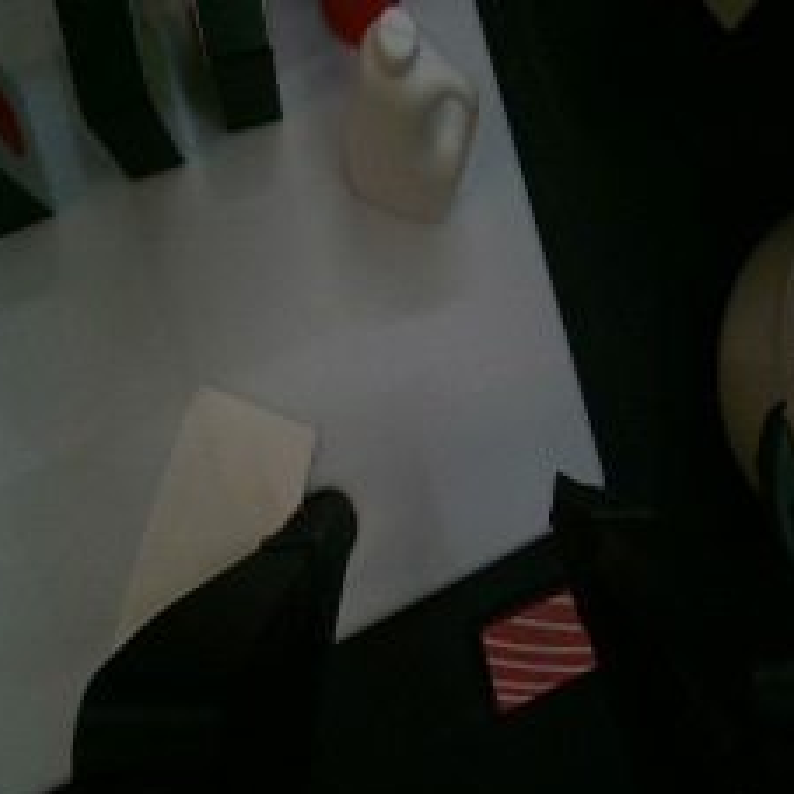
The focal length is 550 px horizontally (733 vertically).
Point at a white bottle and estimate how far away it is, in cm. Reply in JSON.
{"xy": [410, 113], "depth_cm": 16.2}
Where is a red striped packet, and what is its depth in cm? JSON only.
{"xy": [540, 645], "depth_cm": 20.5}
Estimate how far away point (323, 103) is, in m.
0.210
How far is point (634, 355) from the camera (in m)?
0.226
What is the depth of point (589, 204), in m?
0.228
